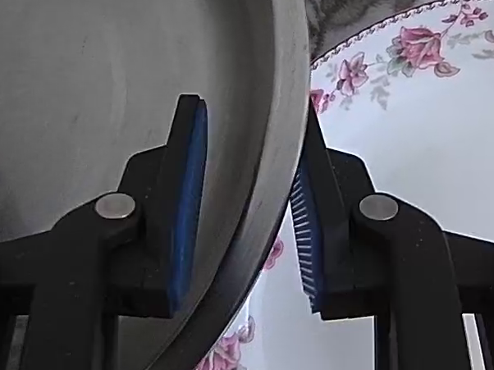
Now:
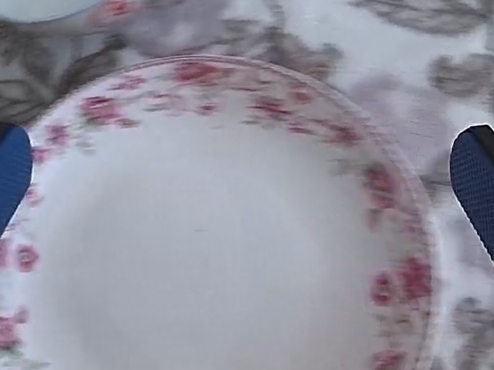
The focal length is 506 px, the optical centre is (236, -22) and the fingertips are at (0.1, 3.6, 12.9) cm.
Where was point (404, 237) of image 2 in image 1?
out of view
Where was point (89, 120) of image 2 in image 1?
[399, 59]
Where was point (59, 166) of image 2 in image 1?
[341, 120]
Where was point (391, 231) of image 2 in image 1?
out of view
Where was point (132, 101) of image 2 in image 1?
[461, 41]
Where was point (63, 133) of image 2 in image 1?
[361, 74]
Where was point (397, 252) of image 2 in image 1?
out of view
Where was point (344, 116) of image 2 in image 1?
out of view
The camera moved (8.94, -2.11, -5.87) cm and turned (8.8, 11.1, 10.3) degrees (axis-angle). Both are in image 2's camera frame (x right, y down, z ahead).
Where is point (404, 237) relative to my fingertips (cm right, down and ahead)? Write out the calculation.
Same point in image 1: out of view, so can't triangulate
Estimated depth ≈ 15.2 cm
Right of the camera ≈ 5.9 cm
Down from the camera ≈ 9.0 cm
Offset = (right, down, depth) - fingertips = (5.9, 9.0, 15.2) - (0.1, 3.6, 12.9) = (5.8, 5.4, 2.3) cm
Is that point where the fingertips would close? no
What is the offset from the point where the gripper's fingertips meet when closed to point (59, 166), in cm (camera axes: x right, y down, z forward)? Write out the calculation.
Same point in image 1: (341, 120)
Lens distortion: too large to triangulate
Estimated depth ≈ 19.9 cm
Right of the camera ≈ -7.7 cm
Down from the camera ≈ 8.2 cm
Offset = (right, down, depth) - fingertips = (-7.7, 8.2, 19.9) - (0.1, 3.6, 12.9) = (-7.8, 4.6, 7.0) cm
Is that point where the fingertips would close? no
